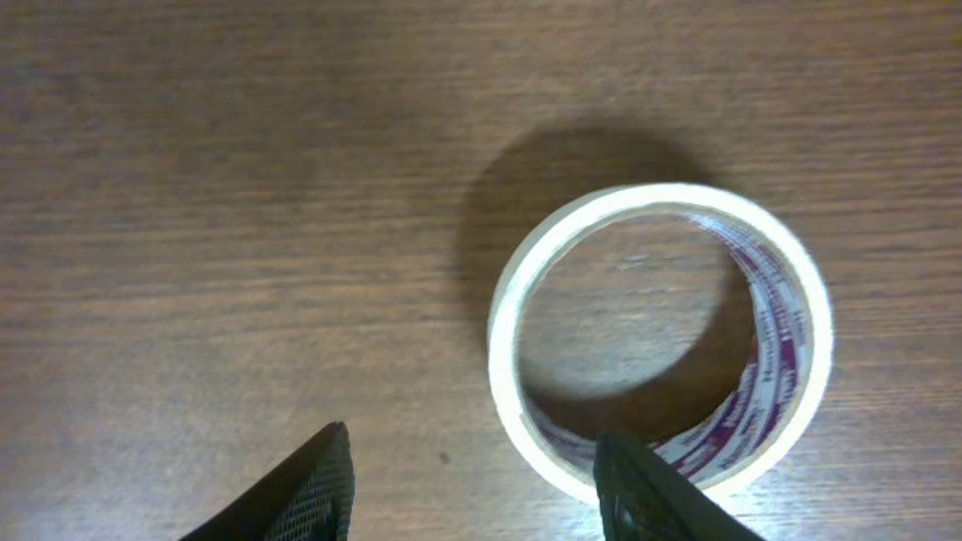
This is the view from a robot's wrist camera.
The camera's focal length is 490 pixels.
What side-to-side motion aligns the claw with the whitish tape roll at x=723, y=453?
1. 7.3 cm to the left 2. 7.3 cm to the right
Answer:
2. 7.3 cm to the right
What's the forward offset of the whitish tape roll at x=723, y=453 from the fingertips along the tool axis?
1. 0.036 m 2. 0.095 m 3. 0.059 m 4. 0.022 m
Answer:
1. 0.036 m
